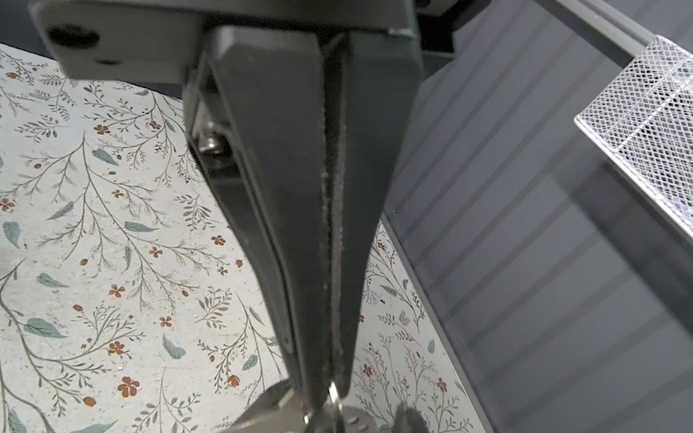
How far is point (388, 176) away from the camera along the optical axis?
3.69 inches

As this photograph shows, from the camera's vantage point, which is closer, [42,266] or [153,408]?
[153,408]

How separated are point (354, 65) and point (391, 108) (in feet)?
0.041

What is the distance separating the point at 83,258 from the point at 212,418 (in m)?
0.195

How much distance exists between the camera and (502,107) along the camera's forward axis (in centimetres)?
65.5

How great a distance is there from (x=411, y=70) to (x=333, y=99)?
1.9 cm

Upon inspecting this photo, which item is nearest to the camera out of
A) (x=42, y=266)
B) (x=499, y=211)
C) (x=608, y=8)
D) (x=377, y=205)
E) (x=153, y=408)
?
(x=377, y=205)

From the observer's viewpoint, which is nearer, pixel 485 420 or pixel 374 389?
pixel 374 389

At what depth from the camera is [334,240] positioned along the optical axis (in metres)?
0.095

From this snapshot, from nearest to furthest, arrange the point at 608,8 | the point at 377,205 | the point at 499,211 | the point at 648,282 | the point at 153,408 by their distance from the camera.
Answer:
1. the point at 377,205
2. the point at 153,408
3. the point at 648,282
4. the point at 608,8
5. the point at 499,211

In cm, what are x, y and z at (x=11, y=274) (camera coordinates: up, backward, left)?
(-4.7, -37.9, 29.5)

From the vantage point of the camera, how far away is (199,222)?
0.535m

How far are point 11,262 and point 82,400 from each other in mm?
139

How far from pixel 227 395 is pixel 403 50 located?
1.299 ft

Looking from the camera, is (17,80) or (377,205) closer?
(377,205)

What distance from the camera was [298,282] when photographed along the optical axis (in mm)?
90

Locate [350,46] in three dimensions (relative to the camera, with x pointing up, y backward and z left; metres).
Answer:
(0.033, -0.084, -0.001)

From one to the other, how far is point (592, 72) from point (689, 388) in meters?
0.381

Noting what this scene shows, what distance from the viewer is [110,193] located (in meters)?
0.492

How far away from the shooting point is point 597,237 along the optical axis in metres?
0.517

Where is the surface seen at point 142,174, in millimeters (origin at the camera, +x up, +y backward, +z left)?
(51, -535, 259)

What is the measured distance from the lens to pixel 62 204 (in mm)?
448

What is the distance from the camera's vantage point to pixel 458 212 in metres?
0.701
